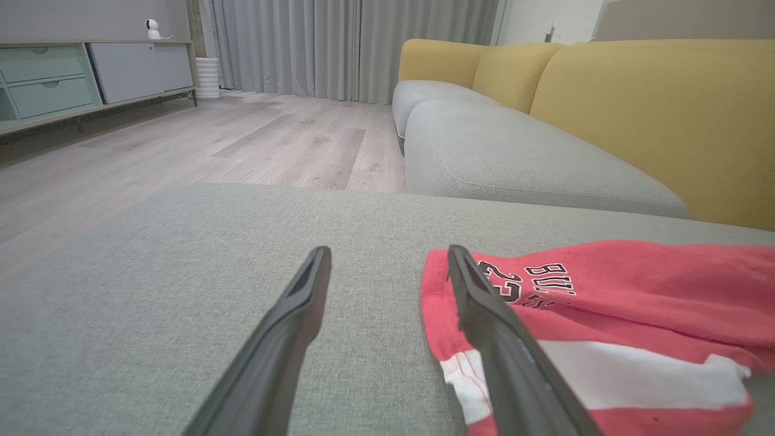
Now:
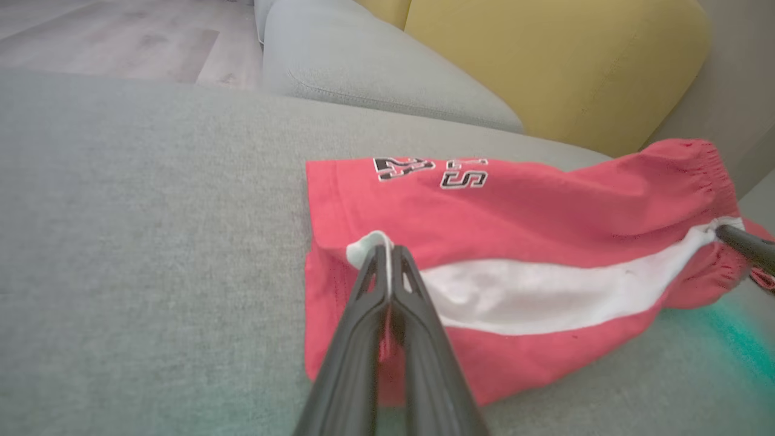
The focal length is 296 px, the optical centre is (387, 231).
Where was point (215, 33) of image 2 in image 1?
[363, 130]
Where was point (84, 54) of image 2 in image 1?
[277, 154]
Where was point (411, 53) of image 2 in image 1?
[548, 141]
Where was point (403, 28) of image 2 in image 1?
[529, 111]
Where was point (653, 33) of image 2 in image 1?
out of view
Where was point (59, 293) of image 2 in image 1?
[391, 362]
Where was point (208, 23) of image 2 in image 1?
[357, 123]
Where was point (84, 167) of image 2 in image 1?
[370, 269]
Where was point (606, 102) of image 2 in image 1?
out of view
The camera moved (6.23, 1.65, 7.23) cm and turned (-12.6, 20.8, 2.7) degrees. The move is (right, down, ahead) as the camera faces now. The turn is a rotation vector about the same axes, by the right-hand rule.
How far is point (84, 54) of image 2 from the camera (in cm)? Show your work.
Match in image 1: (277, 154)
Lens distortion: too large to triangulate
Depth by eye ≈ 108.2 cm
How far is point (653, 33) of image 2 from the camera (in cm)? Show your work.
Match in image 1: out of view, so can't triangulate
Depth by eye ≈ 53.8 cm
